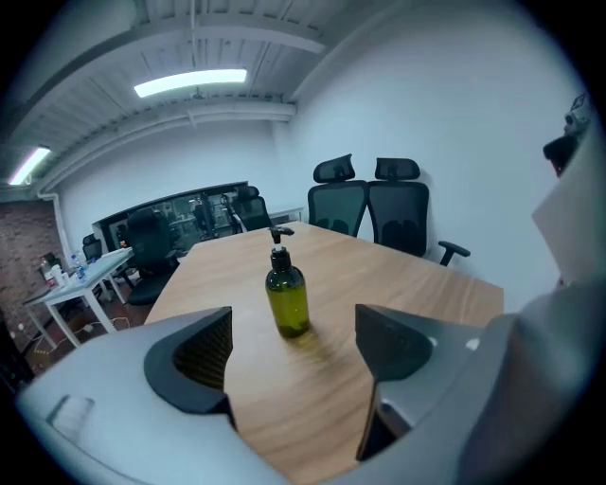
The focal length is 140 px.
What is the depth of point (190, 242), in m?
2.224
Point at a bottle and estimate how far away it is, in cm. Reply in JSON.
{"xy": [287, 296], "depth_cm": 16.2}
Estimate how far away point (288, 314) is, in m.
0.171
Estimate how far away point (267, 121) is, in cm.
215.7
